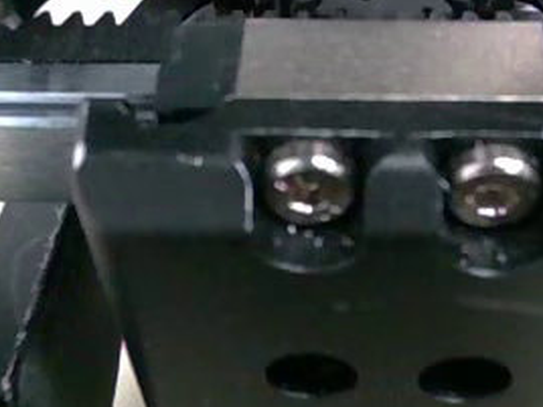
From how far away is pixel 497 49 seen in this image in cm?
6.0

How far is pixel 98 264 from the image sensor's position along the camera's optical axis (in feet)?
0.197

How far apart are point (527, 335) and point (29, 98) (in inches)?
1.63

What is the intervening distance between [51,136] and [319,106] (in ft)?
0.069

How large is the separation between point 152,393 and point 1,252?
0.020 m

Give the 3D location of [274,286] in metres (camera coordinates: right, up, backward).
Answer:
(0.000, -0.006, -0.059)

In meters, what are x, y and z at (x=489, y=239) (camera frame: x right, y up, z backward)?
(0.015, -0.002, -0.057)

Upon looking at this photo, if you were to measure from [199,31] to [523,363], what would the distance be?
36 millimetres

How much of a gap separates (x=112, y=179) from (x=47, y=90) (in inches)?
0.41

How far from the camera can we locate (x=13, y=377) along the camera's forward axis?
66mm

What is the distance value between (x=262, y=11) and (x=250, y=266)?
0.091 feet

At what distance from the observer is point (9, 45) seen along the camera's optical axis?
62mm

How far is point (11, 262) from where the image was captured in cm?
7.3

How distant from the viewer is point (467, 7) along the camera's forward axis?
7.2 centimetres

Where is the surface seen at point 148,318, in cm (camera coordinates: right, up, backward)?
(-0.9, -0.9, -6.2)

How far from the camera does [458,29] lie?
6.2cm

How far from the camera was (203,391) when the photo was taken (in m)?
0.067

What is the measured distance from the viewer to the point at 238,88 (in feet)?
0.191
